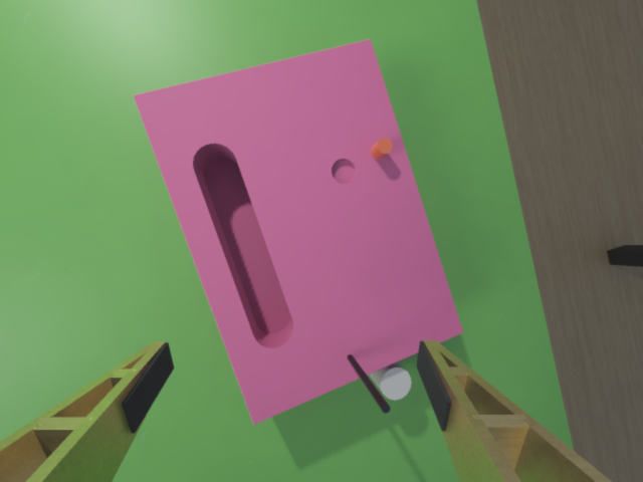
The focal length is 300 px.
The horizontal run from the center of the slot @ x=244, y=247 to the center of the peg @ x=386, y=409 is 10.2 cm.
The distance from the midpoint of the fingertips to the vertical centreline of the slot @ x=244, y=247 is 4.4 cm.
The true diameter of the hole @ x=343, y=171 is 1.7 cm.
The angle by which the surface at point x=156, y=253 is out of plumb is 90°.
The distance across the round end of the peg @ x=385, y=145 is 1.0 cm.
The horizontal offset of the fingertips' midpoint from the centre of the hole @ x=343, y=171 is 9.7 cm.
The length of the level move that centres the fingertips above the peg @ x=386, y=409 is 5.9 cm.
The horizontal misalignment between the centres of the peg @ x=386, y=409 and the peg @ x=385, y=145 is 14.2 cm.
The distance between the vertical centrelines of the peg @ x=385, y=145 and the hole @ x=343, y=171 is 2.8 cm.
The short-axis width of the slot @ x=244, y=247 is 2.7 cm.
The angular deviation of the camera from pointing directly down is 10°.
